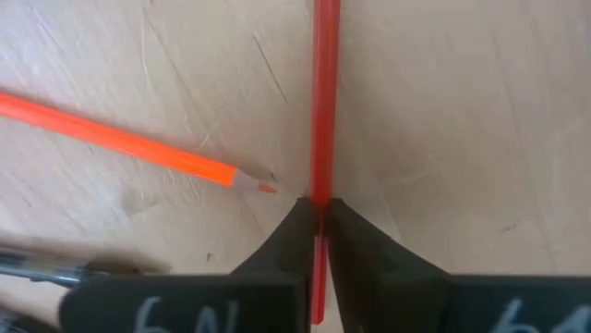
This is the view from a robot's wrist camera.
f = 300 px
Prompt: i need the depth for point x=176, y=67
[A] 20.3 centimeters
[B] 9.5 centimeters
Response: [B]

Prompt: Need depth of the pencil at x=322, y=110 from the camera.
[A] 4.7 centimeters
[B] 9.4 centimeters
[C] 1.2 centimeters
[D] 2.4 centimeters
Response: [B]

Prompt: Distance of the pencil at x=322, y=110 relative to point x=24, y=224?
[A] 18.6 centimeters
[B] 12.8 centimeters
Response: [B]

Prompt: Please tell me the depth of point x=440, y=66 as seen from the camera.
[A] 5.5 centimeters
[B] 22.8 centimeters
[C] 8.8 centimeters
[D] 14.2 centimeters
Response: [C]

